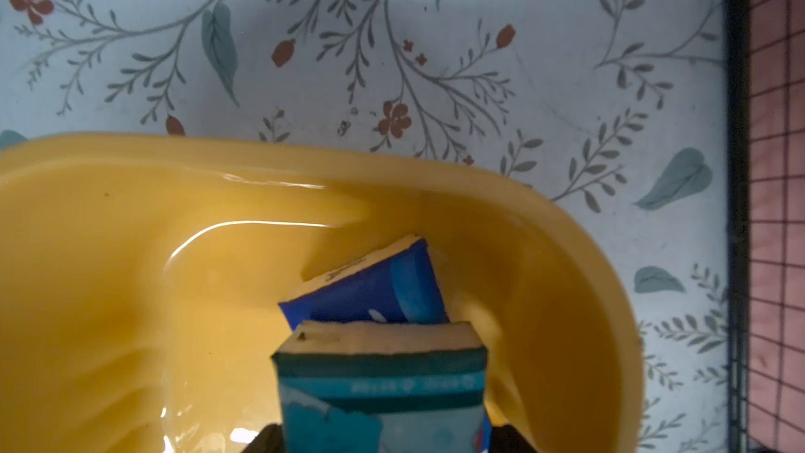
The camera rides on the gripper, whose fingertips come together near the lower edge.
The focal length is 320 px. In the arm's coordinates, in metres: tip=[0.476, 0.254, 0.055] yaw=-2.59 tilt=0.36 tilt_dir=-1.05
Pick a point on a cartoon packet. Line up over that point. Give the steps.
Cartoon packet: pixel (382, 388)
Going straight down, the gripper lands at: (394, 441)
Gap right in the image ≈ -0.003 m
Gap up in the image ≈ 0.026 m
Image right, in the arm's axes = (cos(yaw), sin(yaw)) = (cos(-2.59), sin(-2.59)) = (-0.852, -0.524)
Image up, in the arm's axes = (-sin(yaw), cos(yaw)) = (0.524, -0.852)
Move = gap right × image right + gap up × image up = -0.003 × (-0.852, -0.524) + 0.026 × (0.524, -0.852) = (0.016, -0.021) m
Goal = tip + move = (0.476, 0.254) + (0.016, -0.021) = (0.492, 0.233) m
Length of the move = √(0.016² + (-0.021)²) = 0.026 m
Lined up before the move (within 0.02 m)? 0.026 ≥ 0.02, so no
